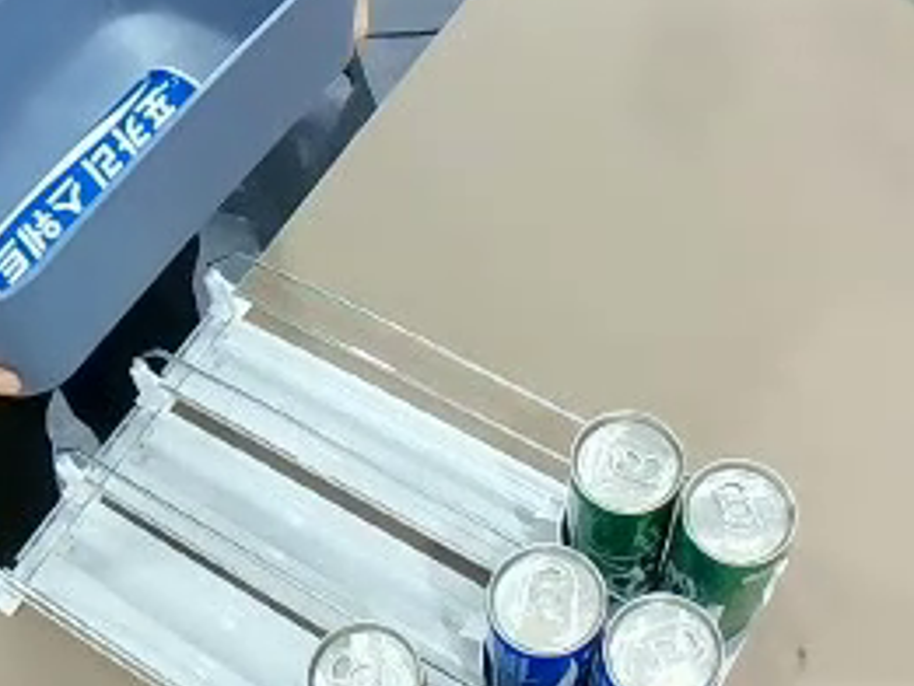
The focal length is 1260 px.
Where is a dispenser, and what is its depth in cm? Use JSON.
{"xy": [306, 491], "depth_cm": 72.1}
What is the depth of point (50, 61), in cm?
62.9
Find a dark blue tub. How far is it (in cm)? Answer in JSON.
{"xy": [29, 68], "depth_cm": 62.7}
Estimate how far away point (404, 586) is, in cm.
68.7
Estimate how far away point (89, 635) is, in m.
0.706
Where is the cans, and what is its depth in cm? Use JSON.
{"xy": [551, 680], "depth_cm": 54.7}
